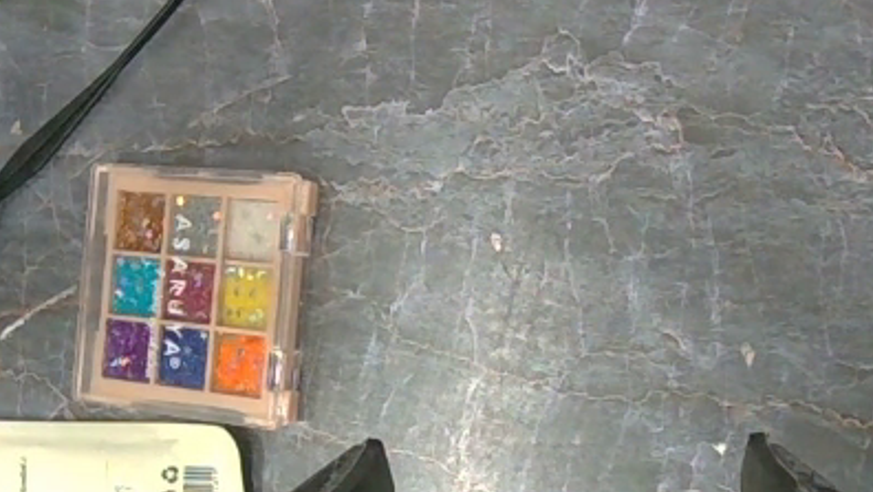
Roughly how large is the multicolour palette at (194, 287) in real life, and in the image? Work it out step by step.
Physical size ≈ 7.0 cm
Opposite edges: (183, 412), (205, 170)
Size in pixels = √((205 − 183)² + (412 − 170)²) = 243 px
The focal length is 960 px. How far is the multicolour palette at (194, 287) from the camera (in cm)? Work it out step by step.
Distance = focal length × physical size ÷ size in pixels = 960 × 7.0 ÷ 243 = 27.7 cm
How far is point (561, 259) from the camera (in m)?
0.251
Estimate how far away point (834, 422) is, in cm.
23.1
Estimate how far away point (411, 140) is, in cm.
26.3
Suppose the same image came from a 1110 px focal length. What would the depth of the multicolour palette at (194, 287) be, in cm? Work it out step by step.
Distance = focal length × physical size ÷ size in pixels = 1110 × 7.0 ÷ 243 = 32.0 cm
